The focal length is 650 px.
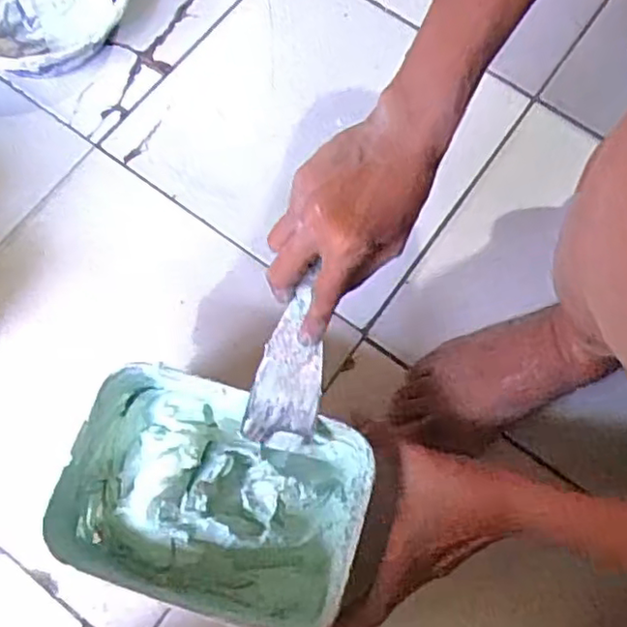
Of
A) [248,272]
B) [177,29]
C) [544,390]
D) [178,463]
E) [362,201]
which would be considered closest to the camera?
[362,201]

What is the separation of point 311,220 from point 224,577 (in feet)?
0.842

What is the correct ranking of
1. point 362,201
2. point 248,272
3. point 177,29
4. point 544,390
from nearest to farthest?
point 362,201 → point 544,390 → point 248,272 → point 177,29

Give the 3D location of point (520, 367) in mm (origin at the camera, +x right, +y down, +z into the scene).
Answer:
(155, 40, 503)

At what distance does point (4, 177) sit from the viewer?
57.3 cm

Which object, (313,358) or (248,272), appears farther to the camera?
(248,272)

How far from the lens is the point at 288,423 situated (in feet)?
1.428

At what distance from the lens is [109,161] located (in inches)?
22.55

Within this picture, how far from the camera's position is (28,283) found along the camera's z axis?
0.547 m

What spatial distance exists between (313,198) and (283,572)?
270mm

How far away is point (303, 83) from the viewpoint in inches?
25.05

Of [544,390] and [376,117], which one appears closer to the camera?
[376,117]

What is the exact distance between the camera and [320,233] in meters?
0.371

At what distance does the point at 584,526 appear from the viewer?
0.393 meters

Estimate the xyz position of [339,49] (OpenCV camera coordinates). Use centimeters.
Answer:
(2.6, -26.5, 64.5)

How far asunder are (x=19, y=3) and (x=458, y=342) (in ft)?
1.737

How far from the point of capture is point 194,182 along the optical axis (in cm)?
57.8

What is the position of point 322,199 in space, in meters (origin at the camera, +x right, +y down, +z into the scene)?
(0.005, -0.065, 0.368)

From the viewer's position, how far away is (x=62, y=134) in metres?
0.580

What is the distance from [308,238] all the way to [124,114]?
1.006ft

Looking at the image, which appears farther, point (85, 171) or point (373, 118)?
point (85, 171)

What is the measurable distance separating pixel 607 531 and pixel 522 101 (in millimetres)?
409

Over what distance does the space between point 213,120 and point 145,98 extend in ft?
0.219
